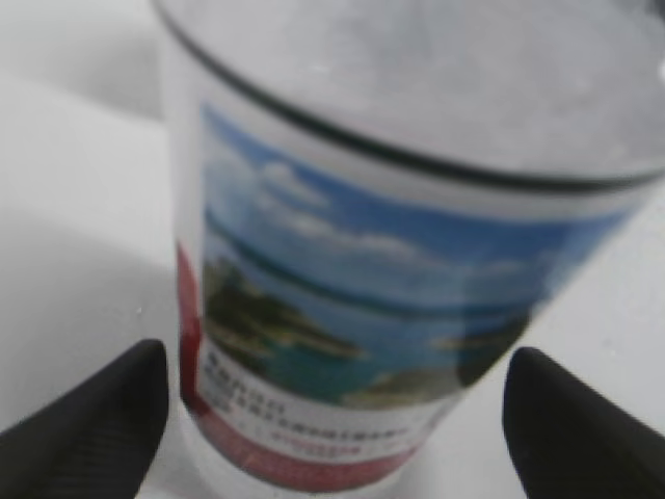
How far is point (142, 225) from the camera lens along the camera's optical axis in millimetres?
186

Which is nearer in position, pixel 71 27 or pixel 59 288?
pixel 59 288

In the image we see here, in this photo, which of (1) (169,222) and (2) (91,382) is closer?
(2) (91,382)

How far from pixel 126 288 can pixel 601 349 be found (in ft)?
0.536

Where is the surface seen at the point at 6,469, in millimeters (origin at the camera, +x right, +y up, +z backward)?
(-44, -32, -70)

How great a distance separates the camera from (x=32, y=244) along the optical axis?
0.172m

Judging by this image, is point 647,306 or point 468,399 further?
point 647,306

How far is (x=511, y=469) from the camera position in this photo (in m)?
0.147

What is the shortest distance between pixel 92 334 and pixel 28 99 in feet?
0.417

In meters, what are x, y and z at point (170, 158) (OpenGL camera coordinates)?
(-0.067, 0.031, -0.212)

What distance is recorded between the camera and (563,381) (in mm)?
100

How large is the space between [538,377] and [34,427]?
0.297ft

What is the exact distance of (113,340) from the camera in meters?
0.154

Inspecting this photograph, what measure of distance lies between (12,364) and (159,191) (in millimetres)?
79

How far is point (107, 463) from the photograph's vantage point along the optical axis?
9.1 centimetres

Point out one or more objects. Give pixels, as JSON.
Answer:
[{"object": "bottle", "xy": [416, 125]}, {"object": "label", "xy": [395, 312]}]

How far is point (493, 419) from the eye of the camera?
15.6 cm

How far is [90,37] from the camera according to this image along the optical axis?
0.866 ft
